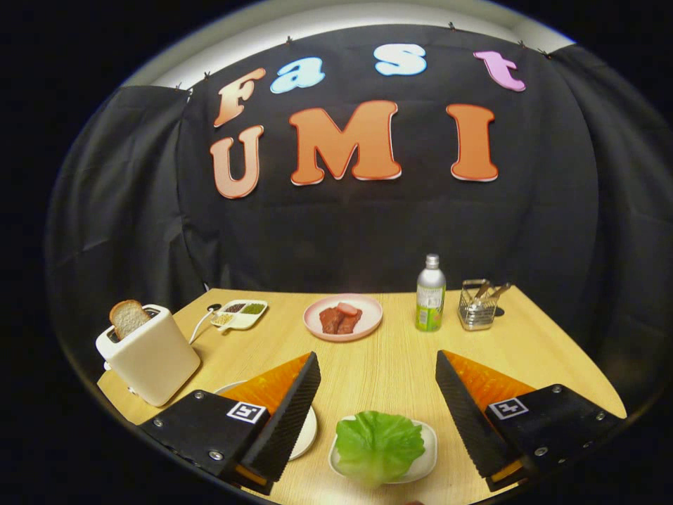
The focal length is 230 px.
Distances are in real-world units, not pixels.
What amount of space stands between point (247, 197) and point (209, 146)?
0.403m

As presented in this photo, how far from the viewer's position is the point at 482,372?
0.088 meters

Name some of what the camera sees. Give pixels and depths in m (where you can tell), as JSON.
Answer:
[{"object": "wire utensil holder", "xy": [478, 305]}, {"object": "green leafy lettuce", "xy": [378, 444]}, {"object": "white toaster", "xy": [150, 354]}, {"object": "pink plate", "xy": [343, 317], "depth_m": 0.533}, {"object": "small white tray", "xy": [427, 453]}, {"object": "green-labelled bottle", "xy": [430, 295], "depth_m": 0.421}]

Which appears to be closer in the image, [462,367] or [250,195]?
[462,367]

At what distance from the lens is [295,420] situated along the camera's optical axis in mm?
78

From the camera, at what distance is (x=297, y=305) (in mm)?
662

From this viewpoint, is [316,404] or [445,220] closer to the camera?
[316,404]

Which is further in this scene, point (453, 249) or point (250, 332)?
point (453, 249)

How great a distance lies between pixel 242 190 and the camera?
0.854 m

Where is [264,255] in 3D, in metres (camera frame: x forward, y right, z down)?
(0.912, -0.294, 0.012)

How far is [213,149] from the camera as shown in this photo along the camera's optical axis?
846mm

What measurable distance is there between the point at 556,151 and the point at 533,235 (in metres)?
0.378

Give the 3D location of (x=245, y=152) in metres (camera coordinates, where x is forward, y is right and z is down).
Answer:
(0.797, -0.383, -0.451)

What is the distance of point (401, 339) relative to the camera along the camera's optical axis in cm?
44.7

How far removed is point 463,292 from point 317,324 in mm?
358

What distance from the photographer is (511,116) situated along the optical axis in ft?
1.511

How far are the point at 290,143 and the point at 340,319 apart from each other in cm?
67.6

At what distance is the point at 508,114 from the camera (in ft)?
1.521
